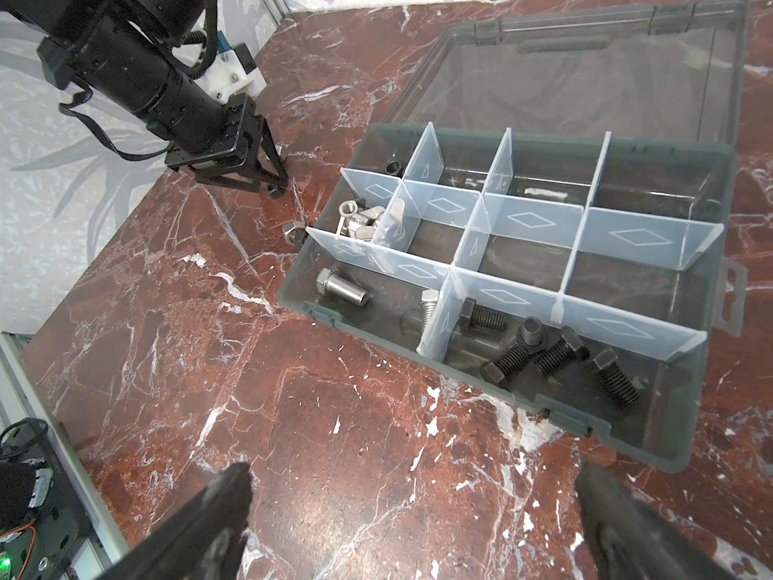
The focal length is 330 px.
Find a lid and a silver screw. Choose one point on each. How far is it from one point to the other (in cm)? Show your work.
Lid: at (638, 72), depth ~ 31.6 cm
Silver screw: at (330, 283), depth ~ 31.3 cm
Difference across the image ~ 35.1 cm
Depth difference = 31.6 - 31.3 = 0.3 cm
Total distance = sqrt(difference across the image**2 + depth difference**2) = sqrt(35.1**2 + 0.3**2) = 35.1 cm
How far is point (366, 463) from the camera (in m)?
0.26
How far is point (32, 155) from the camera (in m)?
0.49
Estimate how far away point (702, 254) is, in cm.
21.1
